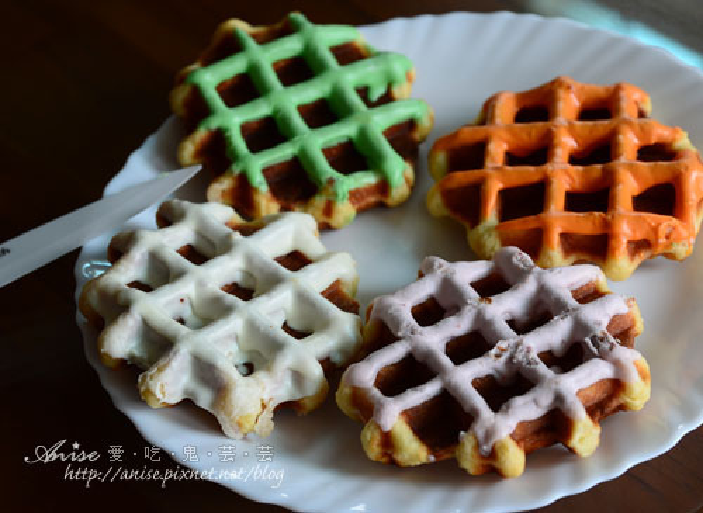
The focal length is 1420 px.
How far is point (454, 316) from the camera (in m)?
0.47
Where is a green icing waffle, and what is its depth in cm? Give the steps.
Pixel: (293, 120)
Edge pixels: (183, 83), (419, 139)
Size in the image = √((419 − 183)² + (139 − 83)²) = 243 px
True size ≈ 9.5 cm
Distance = focal length × true size / size in the image = 1420 × 9.5 / 243 = 55.5 cm
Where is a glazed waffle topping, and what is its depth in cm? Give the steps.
Pixel: (501, 340)
Edge pixels: (349, 368), (636, 352)
Size in the image = √((636 − 349)² + (368 − 352)²) = 287 px
True size ≈ 9.4 cm
Distance = focal length × true size / size in the image = 1420 × 9.4 / 287 = 46.5 cm
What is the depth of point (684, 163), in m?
0.52
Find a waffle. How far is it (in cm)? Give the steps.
Pixel: (492, 363)
Edge pixels: (338, 394), (639, 332)
Size in the image = √((639 − 338)² + (394 − 332)²) = 307 px
True size ≈ 10.0 cm
Distance = focal length × true size / size in the image = 1420 × 10.0 / 307 = 46.3 cm
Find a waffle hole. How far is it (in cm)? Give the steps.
Pixel: (435, 427)
Edge pixels: (405, 419), (471, 423)
Size in the image = √((471 − 405)² + (423 − 419)²) = 66 px
True size ≈ 2.1 cm
Distance = focal length × true size / size in the image = 1420 × 2.1 / 66 = 45.2 cm
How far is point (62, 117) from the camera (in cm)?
63.8
